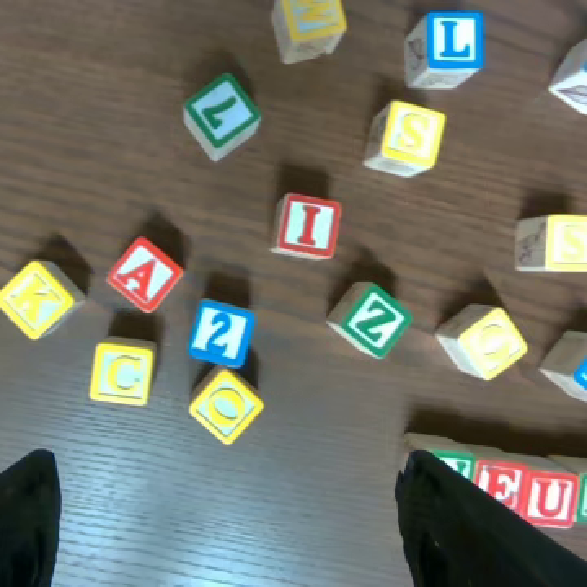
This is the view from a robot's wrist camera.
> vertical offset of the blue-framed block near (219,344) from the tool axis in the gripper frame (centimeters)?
Down by 7.3cm
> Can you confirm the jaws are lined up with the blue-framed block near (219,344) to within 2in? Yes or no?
No
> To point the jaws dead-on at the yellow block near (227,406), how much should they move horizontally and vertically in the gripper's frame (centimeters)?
Right by 0.2cm; down by 10.3cm
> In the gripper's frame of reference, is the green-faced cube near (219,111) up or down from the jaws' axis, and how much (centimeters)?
Up by 3.7cm
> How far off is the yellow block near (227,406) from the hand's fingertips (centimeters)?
18.4cm
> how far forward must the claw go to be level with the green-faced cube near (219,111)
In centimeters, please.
21.5cm
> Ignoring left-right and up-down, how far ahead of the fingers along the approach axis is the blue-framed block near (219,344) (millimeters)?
166mm
